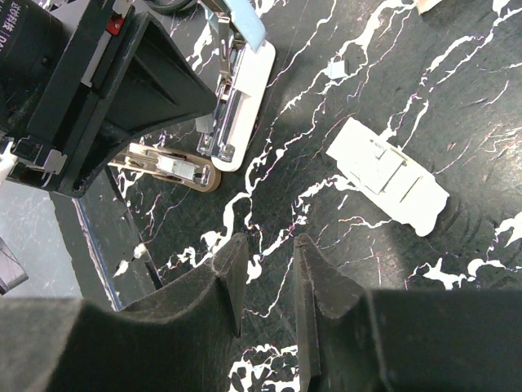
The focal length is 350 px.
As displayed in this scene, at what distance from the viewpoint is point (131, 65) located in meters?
0.192

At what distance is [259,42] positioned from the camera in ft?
0.830

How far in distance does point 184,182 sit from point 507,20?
25.5 centimetres

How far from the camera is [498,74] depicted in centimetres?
18.0

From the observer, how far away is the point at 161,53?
0.666 feet

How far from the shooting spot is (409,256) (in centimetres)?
20.4

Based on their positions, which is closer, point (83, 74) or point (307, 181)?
point (83, 74)

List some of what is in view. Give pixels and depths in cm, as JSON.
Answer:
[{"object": "flattened white card", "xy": [388, 176], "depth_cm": 20.7}]

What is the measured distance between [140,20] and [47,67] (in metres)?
0.050

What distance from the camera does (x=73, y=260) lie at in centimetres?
44.9

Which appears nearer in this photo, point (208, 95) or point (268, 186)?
point (208, 95)

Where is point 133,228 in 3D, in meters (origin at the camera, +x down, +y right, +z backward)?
(0.034, -0.133, -0.381)

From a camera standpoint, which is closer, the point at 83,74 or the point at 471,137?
the point at 83,74

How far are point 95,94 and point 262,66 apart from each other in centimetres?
13.7

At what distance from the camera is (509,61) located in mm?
177

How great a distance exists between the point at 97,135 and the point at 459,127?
19.4cm

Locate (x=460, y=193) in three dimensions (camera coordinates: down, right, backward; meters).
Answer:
(-0.002, 0.111, -0.188)

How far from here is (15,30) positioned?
146 millimetres
